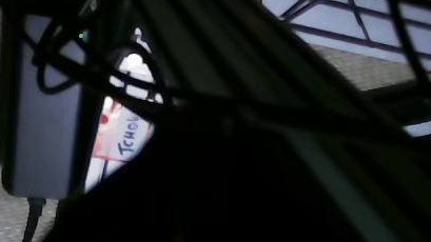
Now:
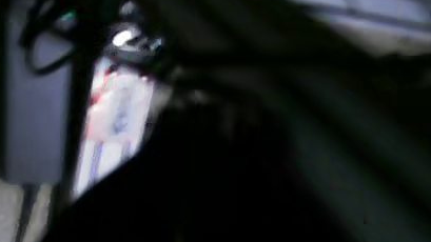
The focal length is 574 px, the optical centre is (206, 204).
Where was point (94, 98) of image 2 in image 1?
[104, 117]
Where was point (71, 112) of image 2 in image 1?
[80, 130]
